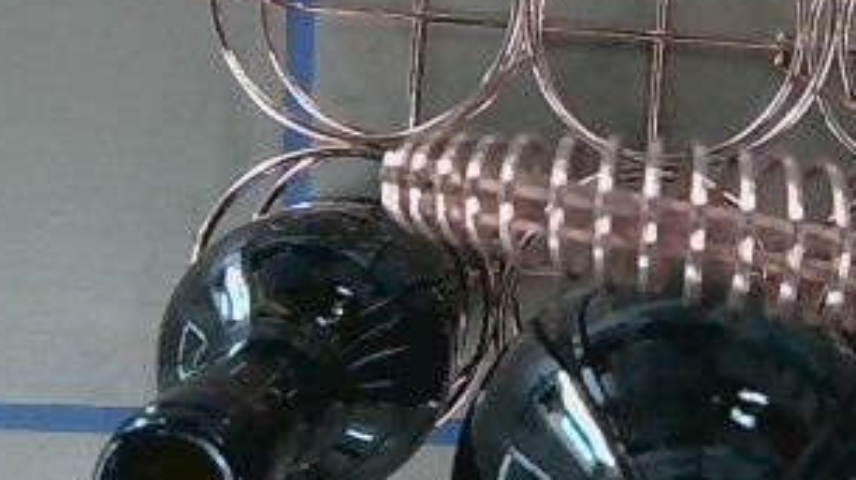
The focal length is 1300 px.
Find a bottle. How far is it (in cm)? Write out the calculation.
Pixel: (304, 335)
Endpoints: (157, 336), (413, 450)
Apparent size = sqrt((413 - 157)^2 + (450 - 336)^2) = 280 px
Physical size ≈ 6.7 cm
Depth = focal length * physical size / apparent size = 1300 * 6.7 / 280 = 31.1 cm
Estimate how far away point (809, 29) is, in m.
0.47
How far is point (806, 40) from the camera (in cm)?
46.6
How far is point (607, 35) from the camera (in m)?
0.47
